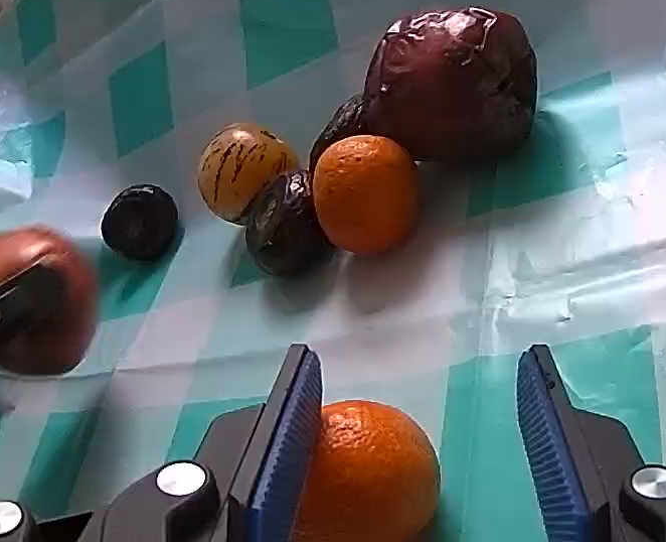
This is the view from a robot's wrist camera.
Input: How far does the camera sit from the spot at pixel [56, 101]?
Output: 0.408 metres
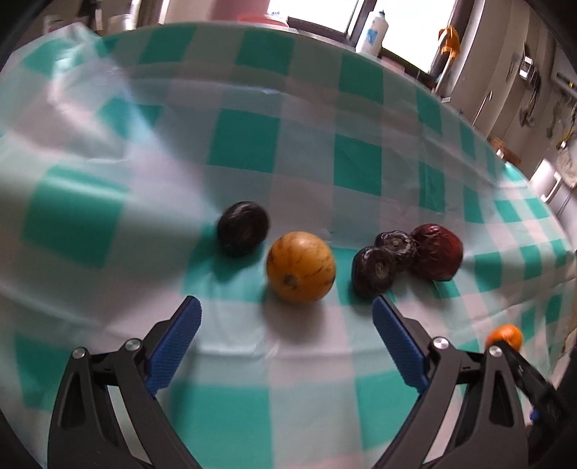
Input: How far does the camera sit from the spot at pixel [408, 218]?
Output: 0.221 metres
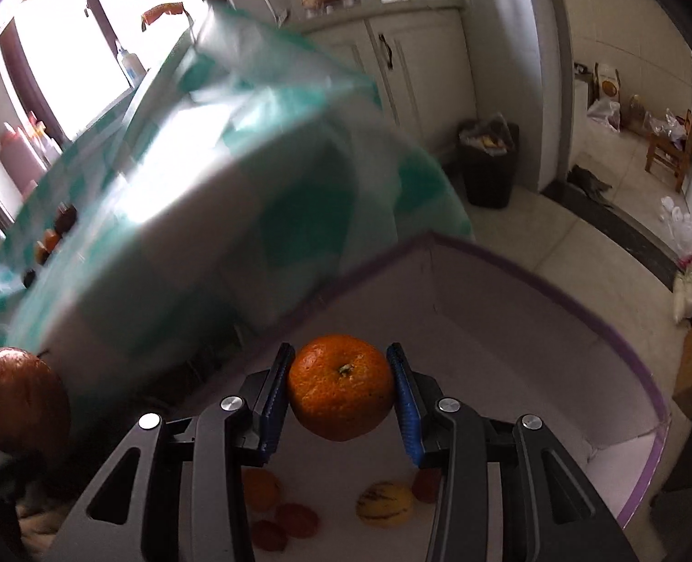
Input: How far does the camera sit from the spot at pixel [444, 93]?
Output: 0.810 metres
